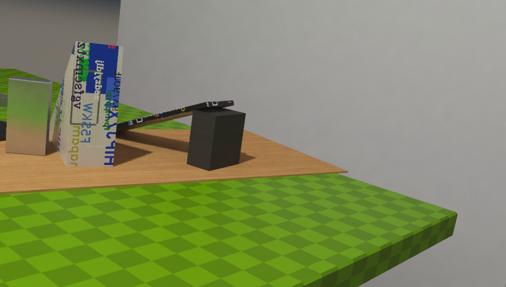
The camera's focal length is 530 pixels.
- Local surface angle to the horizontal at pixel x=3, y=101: 90 deg
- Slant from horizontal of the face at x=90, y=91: 90 deg
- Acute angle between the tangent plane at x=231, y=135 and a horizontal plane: 90 deg
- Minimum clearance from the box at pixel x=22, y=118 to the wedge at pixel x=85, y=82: 0.01 m
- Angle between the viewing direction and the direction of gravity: 78 deg
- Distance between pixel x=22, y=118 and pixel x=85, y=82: 0.08 m
